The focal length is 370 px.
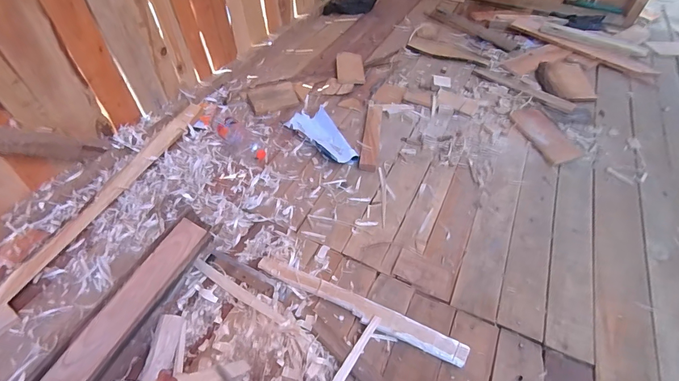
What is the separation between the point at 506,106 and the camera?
122.9 cm

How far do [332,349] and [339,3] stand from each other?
1550 millimetres

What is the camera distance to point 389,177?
101.6cm

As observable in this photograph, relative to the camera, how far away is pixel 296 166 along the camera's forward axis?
3.334 ft

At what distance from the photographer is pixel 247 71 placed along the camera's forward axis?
132.0 cm

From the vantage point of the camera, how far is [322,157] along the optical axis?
1.043 metres

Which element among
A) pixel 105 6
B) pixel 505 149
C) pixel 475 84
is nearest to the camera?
pixel 105 6

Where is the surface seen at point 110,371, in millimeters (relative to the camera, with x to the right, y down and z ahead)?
(-404, 319, 641)

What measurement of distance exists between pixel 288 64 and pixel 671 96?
1385 mm

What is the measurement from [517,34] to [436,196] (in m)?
1.050

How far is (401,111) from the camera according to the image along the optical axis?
1198 millimetres

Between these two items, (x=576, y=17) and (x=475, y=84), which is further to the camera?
(x=576, y=17)

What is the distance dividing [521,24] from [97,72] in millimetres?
1638

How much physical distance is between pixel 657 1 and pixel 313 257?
233.5 cm

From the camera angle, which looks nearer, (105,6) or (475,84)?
(105,6)

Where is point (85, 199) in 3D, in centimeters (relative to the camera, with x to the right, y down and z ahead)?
(-62.2, 2.1, 88.6)

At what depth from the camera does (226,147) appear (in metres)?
1.043

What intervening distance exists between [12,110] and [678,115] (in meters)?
1.888

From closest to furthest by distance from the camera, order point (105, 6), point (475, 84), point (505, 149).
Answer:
point (105, 6)
point (505, 149)
point (475, 84)

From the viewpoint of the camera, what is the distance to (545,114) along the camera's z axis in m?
1.197

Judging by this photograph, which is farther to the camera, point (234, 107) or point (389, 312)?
point (234, 107)

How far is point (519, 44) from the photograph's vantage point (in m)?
1.526

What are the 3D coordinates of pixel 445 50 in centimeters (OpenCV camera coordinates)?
(43.7, -57.5, 150.3)
